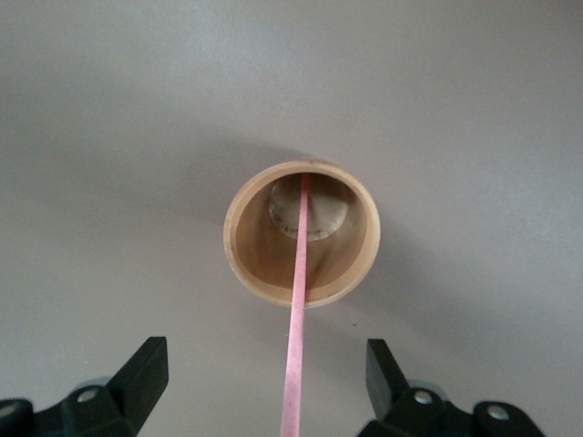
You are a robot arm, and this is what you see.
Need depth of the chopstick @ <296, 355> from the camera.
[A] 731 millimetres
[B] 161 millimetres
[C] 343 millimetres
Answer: [B]
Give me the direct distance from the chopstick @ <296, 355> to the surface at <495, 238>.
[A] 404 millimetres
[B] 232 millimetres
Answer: [B]
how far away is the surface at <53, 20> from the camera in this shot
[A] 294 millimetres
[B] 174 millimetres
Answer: [A]
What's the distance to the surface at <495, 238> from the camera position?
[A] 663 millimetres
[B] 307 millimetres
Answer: [B]
